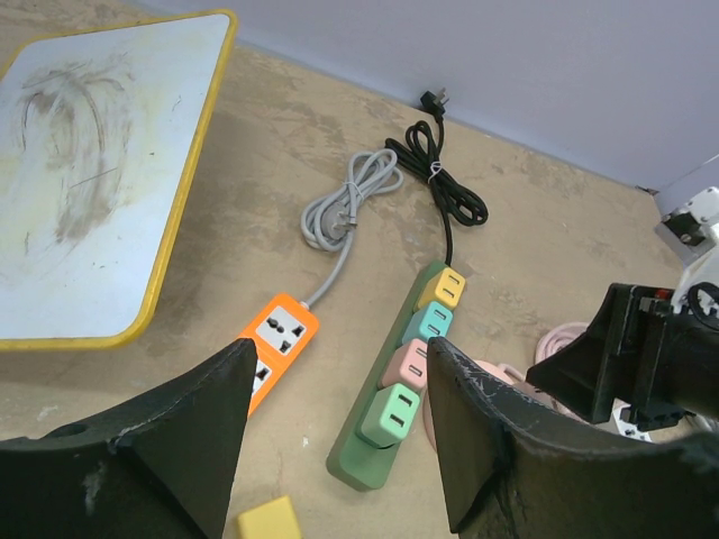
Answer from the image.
(1) Report the depth value at the green strip.
Solution: Roughly 35.2 cm
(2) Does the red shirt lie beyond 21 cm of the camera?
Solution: Not found
(3) At which pixel can you see the orange strip, and how far away, in cm?
Solution: (271, 338), 36.8 cm
